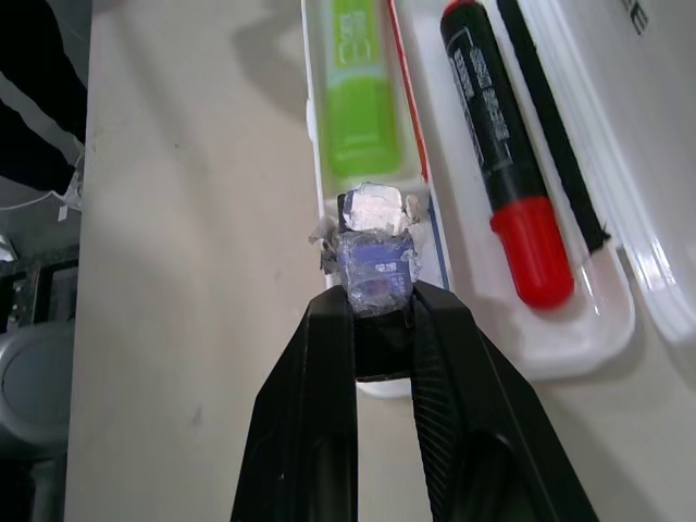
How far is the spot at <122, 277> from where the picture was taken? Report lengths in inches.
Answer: 6.7 inches
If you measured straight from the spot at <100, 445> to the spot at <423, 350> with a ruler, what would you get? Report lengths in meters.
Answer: 0.129 meters
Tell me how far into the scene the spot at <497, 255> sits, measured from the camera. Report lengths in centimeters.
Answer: 14.2 centimeters
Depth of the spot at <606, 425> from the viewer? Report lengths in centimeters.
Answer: 12.2 centimeters
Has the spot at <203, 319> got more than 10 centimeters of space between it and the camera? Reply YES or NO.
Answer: YES
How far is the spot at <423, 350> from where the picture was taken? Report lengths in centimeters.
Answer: 7.9 centimeters
